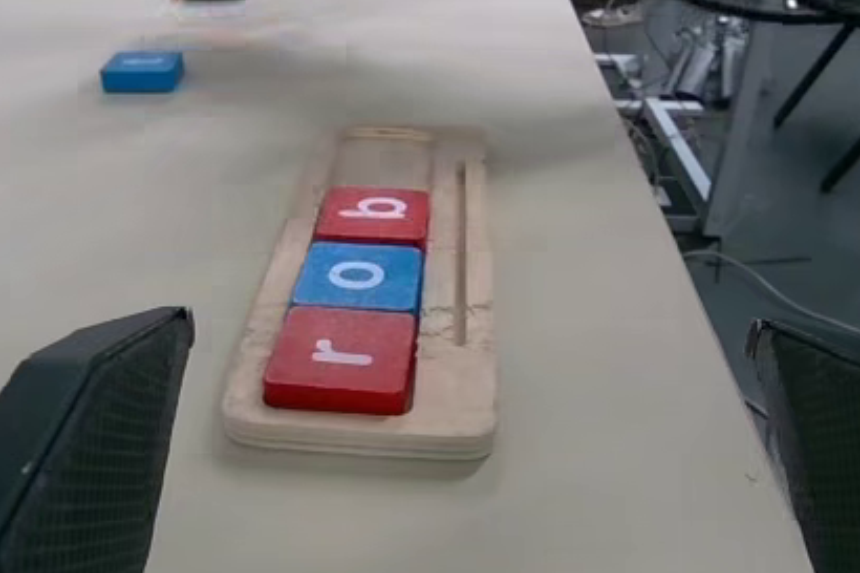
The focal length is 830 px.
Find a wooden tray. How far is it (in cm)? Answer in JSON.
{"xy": [452, 420], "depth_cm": 17.9}
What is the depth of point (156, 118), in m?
0.345
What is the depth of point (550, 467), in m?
0.186
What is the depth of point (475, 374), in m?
0.193
